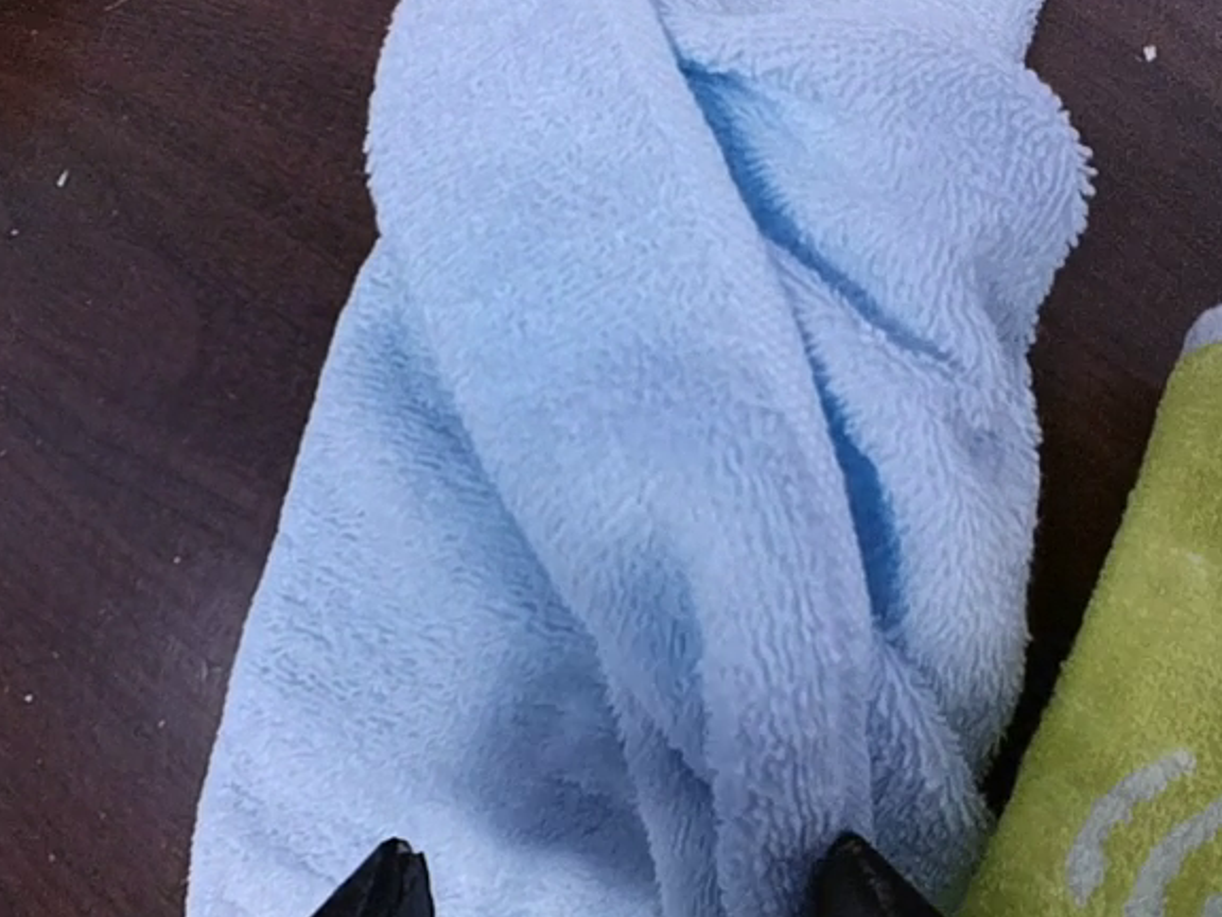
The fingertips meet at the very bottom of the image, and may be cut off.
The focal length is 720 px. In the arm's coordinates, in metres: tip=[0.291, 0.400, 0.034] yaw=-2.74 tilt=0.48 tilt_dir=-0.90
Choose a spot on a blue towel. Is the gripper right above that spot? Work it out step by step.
Blue towel: at (637, 603)
Spot straight below the gripper: (634, 834)
Gap right in the image ≈ 0.004 m
Gap up in the image ≈ 0.041 m
Image right, in the arm's axes = (cos(yaw), sin(yaw)) = (cos(-2.74), sin(-2.74)) = (-0.920, -0.391)
Image up, in the arm's axes = (-sin(yaw), cos(yaw)) = (0.391, -0.920)
Move = gap right × image right + gap up × image up = 0.004 × (-0.920, -0.391) + 0.041 × (0.391, -0.920) = (0.012, -0.039) m
Target = tip + move = (0.291, 0.400) + (0.012, -0.039) = (0.303, 0.361) m
Length of the move = √(0.012² + (-0.039)²) = 0.041 m
Lined up (within 0.02 m)? 0.041 ≥ 0.02, so no
